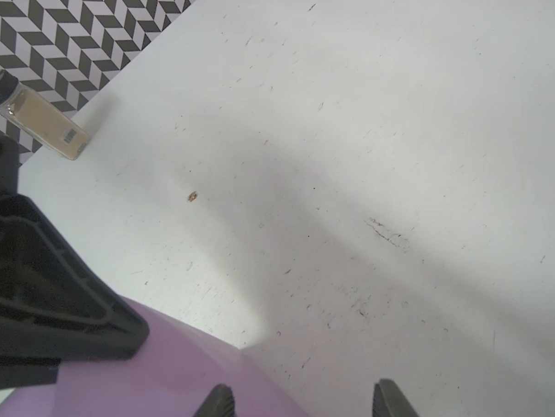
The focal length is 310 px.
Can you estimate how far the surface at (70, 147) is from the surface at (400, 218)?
445 millimetres

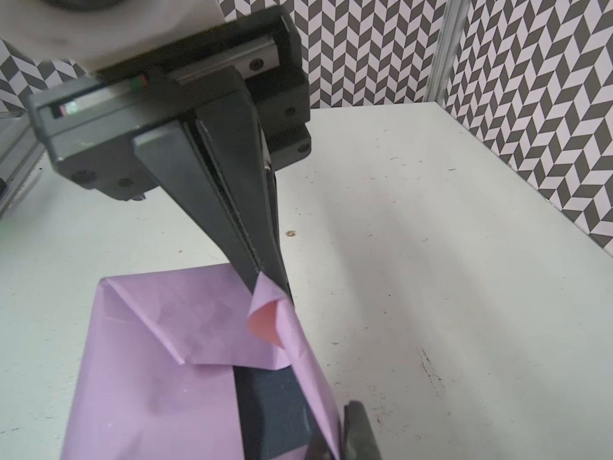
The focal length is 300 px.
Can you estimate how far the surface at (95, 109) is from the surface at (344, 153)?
455 millimetres

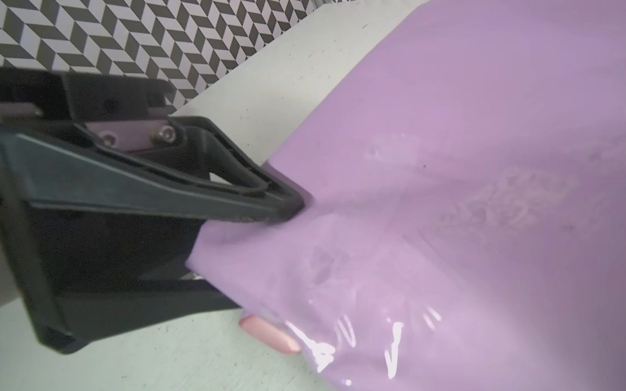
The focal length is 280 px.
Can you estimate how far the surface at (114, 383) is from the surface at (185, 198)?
183 millimetres

